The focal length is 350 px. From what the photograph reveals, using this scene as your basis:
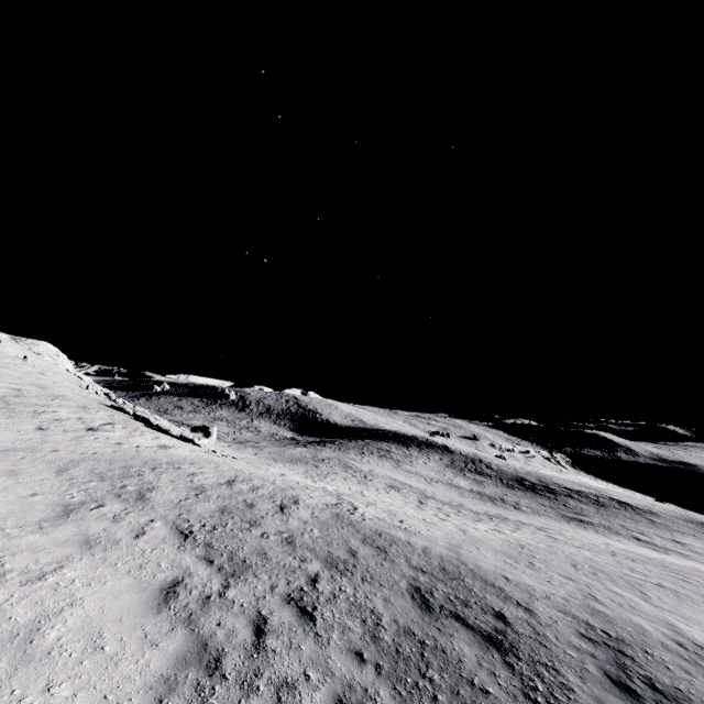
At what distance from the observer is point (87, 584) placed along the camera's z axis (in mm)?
6773

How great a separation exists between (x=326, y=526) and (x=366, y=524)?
1701 millimetres

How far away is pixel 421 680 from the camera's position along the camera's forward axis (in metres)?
6.32

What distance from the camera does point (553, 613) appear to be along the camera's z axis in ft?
30.0

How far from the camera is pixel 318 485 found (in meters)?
26.8

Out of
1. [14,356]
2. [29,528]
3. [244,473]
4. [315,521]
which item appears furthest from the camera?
[14,356]

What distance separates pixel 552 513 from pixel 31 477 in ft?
166

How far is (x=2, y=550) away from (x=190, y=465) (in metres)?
8.37

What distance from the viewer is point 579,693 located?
6.59m

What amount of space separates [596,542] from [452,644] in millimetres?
25646

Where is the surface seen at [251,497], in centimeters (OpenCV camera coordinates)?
(-381, 551, 1331)

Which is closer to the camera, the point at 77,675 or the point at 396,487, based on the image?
the point at 77,675

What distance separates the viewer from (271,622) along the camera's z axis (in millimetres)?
7016

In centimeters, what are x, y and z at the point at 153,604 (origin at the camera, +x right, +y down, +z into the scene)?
(-382, 486, 677)

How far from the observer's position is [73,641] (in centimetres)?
555

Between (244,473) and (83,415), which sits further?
(83,415)

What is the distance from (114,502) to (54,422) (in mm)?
7814

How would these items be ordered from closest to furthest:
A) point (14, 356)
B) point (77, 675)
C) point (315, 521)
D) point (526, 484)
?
point (77, 675), point (315, 521), point (14, 356), point (526, 484)

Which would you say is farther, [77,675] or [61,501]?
[61,501]

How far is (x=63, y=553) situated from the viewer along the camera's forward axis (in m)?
7.42

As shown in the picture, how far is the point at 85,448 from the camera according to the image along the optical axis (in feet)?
44.1

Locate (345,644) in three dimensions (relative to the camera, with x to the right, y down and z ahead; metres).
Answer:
(-0.12, 5.67, 6.84)

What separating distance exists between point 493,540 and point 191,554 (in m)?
12.6
